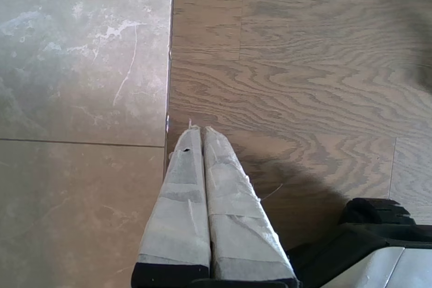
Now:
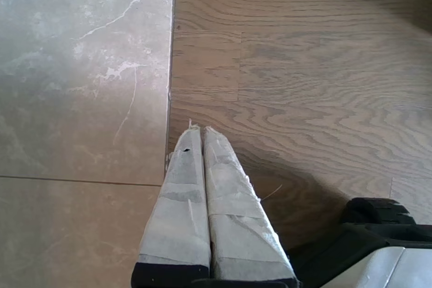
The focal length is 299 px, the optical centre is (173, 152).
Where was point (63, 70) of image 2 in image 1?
[63, 29]
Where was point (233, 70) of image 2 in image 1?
[234, 28]
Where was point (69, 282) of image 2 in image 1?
[69, 246]
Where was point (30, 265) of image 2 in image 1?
[29, 229]
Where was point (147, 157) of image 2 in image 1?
[147, 118]
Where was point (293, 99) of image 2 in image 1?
[295, 57]
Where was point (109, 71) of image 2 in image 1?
[109, 31]
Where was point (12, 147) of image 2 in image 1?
[11, 108]
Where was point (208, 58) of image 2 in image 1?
[209, 17]
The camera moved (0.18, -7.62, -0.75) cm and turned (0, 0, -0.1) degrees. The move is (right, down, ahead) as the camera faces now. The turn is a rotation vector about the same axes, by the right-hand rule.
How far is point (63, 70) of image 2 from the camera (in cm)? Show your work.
In image 1: (63, 29)
Lens distortion: small
With the camera's turn undone = (63, 29) rotated by (0, 0, 0.1) degrees = (63, 29)
Shift in y = 29 - 70 = -41 px
Pixels from centre = 29 - 152 = -123 px
Depth = (focal length * move down - pixels from centre * move ahead) / shift = (299 * (-7.62) - (-123) * (-0.75)) / (-41) = (-2278.38 - 92.25) / (-41) = -2370.63 / (-41) = 57.8 cm
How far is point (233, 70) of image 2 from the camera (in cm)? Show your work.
In image 1: (234, 28)
Lens distortion: small
With the camera's turn undone = (234, 28) rotated by (0, 0, 0.1) degrees = (234, 28)
Shift in y = 28 - 70 = -42 px
Pixels from centre = 28 - 152 = -124 px
Depth = (focal length * move down - pixels from centre * move ahead) / shift = (299 * (-7.62) - (-124) * (-0.75)) / (-42) = (-2278.38 - 93) / (-42) = -2371.38 / (-42) = 56.5 cm
